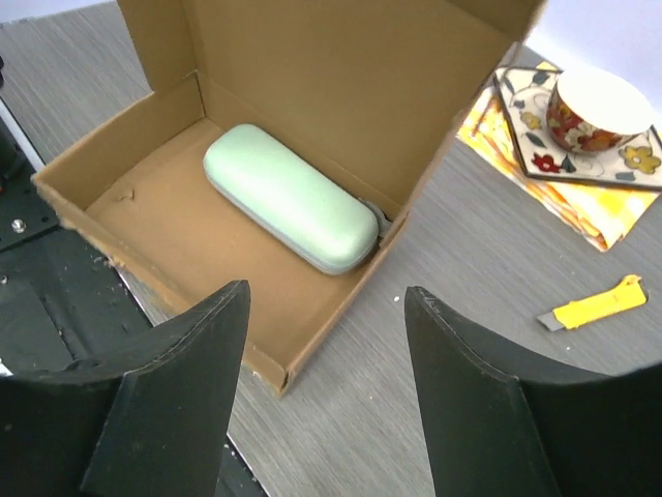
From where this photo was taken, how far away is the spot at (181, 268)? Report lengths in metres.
0.368m
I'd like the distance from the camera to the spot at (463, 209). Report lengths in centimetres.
46.2cm
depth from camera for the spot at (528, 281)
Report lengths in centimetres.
42.4cm
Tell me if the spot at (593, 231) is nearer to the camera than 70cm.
Yes
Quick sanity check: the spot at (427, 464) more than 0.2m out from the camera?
Yes
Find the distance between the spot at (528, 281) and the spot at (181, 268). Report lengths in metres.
0.348m
